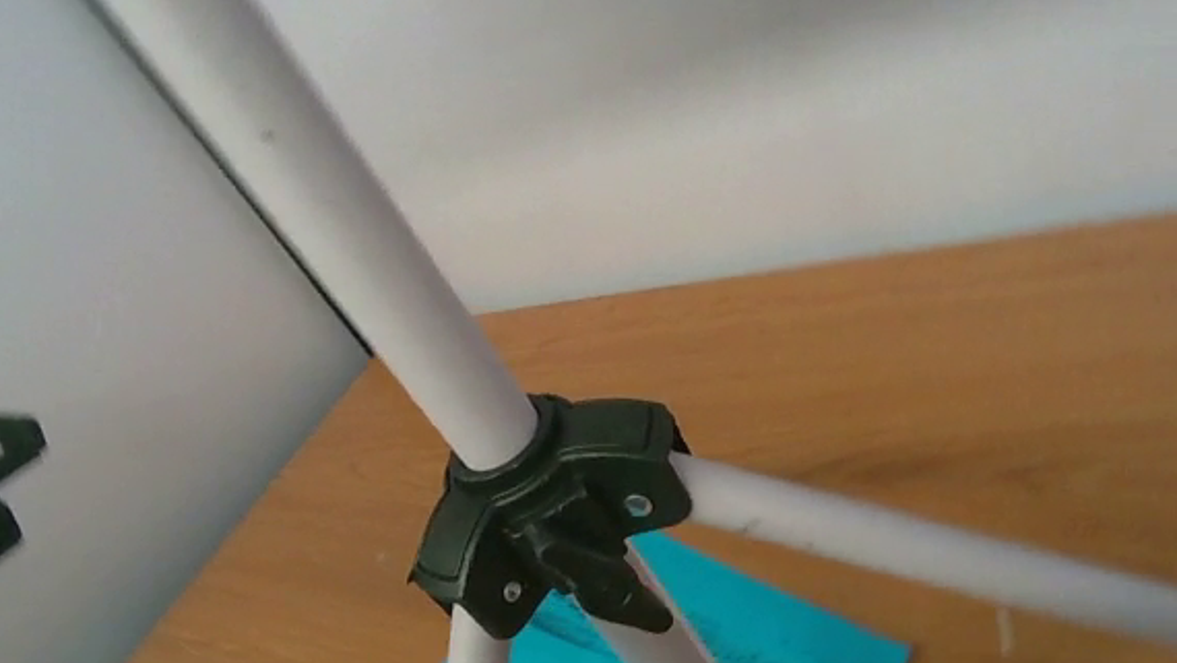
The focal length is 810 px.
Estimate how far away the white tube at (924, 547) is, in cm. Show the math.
True size ≈ 1.2 cm
Endpoints: (916, 579), (931, 523)
Size in the image = √((931 - 916)² + (579 - 523)²) = 58 px
Depth = focal length · true size / size in the image = 810 · 1.2 / 58 = 16.8 cm
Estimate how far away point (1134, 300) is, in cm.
40.4
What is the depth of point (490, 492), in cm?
16.5
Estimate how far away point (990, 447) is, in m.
0.387
